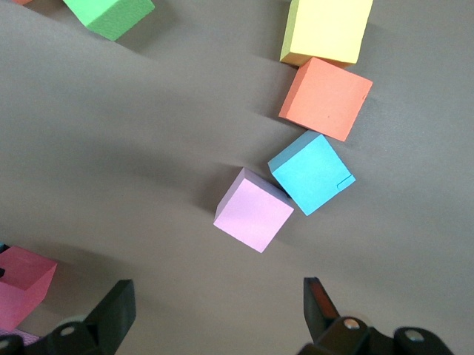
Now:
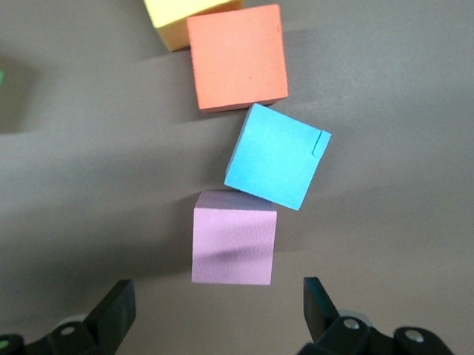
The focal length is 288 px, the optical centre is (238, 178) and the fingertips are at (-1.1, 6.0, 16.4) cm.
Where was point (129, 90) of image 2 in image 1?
[234, 70]
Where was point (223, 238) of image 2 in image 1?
[250, 207]
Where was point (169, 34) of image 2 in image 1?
[292, 56]
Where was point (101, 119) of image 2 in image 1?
[203, 78]
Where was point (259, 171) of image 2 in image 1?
[298, 178]
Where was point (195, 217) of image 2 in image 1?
[241, 184]
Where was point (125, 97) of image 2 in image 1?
[229, 73]
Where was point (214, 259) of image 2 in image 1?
[235, 217]
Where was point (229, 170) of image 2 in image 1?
[279, 166]
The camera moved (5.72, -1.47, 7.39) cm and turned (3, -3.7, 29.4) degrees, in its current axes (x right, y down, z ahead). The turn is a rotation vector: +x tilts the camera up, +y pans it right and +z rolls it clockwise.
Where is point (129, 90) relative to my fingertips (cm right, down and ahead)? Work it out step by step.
In image 1: (234, 70)
Lens distortion: small
With the camera's turn undone = (234, 70) rotated by (-3, 3.7, -29.4) degrees = (204, 98)
Disparity in x = 204 − 129 = 75 px
Pixels from centre = 204 − 238 = -34 px
Depth = (focal length × move right − pixels from centre × move ahead) / disparity = (288 × 5.72 − (-34) × 7.39) / 75 = (1647.36 − (-251.26)) / 75 = 1898.62 / 75 = 25.3 cm
Right of the camera = (x − centre x) × depth / focal length = (129 − 238) × 25.3 / 288 = -9.6 cm
Down from the camera = (y − centre y) × depth / focal length = (90 − 178) × 25.3 / 288 = -7.7 cm
Offset = (right, down, depth) − fingertips = (-9.6, -7.7, 25.3) − (-1.1, 6.0, 16.4) = (-8.5, -13.7, 8.9) cm
Between the fingers? no
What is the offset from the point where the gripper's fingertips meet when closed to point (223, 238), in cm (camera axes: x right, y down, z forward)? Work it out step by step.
In image 1: (250, 207)
Lens distortion: small
With the camera's turn undone = (250, 207) rotated by (-3, 3.7, -29.4) degrees = (285, 207)
Disparity in x = 285 − 223 = 62 px
Pixels from centre = 285 − 238 = 47 px
Depth = (focal length × move right − pixels from centre × move ahead) / disparity = (288 × 5.72 − 47 × 7.39) / 62 = (1647.36 − 347.33) / 62 = 1300.03 / 62 = 21.0 cm
Right of the camera = (x − centre x) × depth / focal length = (223 − 238) × 21.0 / 288 = -1.1 cm
Down from the camera = (y − centre y) × depth / focal length = (238 − 178) × 21.0 / 288 = 4.4 cm
Offset = (right, down, depth) − fingertips = (-1.1, 4.4, 21.0) − (-1.1, 6.0, 16.4) = (0.0, -1.6, 4.6) cm
Between the fingers? no
